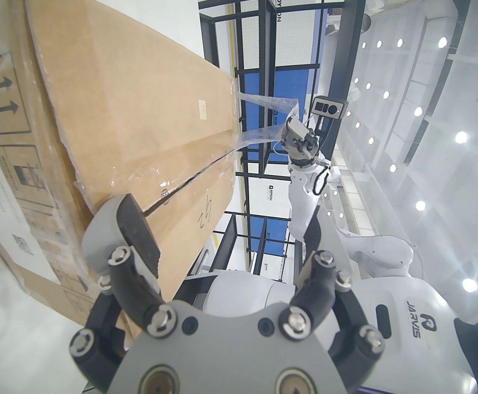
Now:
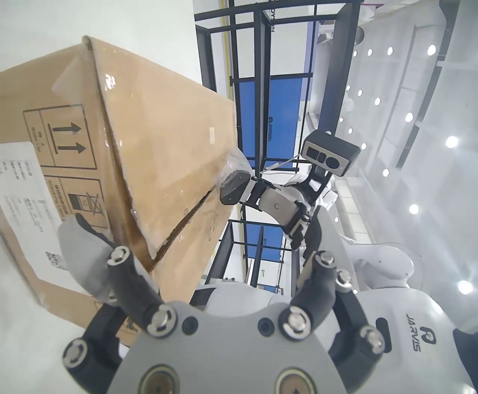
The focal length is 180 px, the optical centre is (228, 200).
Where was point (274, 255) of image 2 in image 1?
[277, 249]
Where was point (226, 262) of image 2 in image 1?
[229, 254]
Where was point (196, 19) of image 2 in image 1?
[200, 7]
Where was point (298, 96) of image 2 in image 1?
[304, 88]
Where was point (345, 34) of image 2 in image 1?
[351, 20]
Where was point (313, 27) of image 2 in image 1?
[321, 15]
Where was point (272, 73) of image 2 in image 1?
[277, 63]
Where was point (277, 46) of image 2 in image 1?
[283, 36]
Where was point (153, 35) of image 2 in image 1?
[157, 19]
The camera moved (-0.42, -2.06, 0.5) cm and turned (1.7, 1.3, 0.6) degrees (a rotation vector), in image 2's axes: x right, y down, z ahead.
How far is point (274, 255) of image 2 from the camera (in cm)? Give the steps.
Same point in image 1: (277, 249)
Lens distortion: small
Corrected for the turn = (277, 249) rotated by (-1.7, -1.3, -0.6) degrees = (274, 254)
Shift in y = 254 - 255 = -1 px, too small to triangulate
Estimated depth ≈ 381.3 cm
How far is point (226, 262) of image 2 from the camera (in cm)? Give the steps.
Same point in image 1: (229, 254)
Lens distortion: small
Corrected for the turn = (229, 254) rotated by (-1.7, -1.3, -0.6) degrees = (226, 260)
Shift in y = 260 - 262 = -2 px, too small to triangulate
Estimated depth ≈ 169.8 cm
